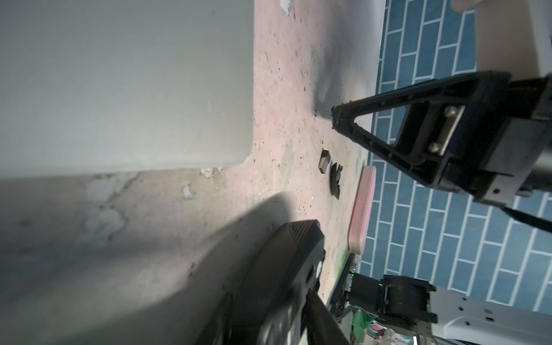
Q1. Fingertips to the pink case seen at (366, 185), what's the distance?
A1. Close to 42.1 cm.

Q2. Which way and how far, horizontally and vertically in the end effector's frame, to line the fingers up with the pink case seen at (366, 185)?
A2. Shift 22.6 cm right and 11.5 cm down.

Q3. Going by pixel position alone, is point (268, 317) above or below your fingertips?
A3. In the image, point (268, 317) is below the fingertips.

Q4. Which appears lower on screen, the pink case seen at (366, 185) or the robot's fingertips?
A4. The robot's fingertips are lower in the camera image.

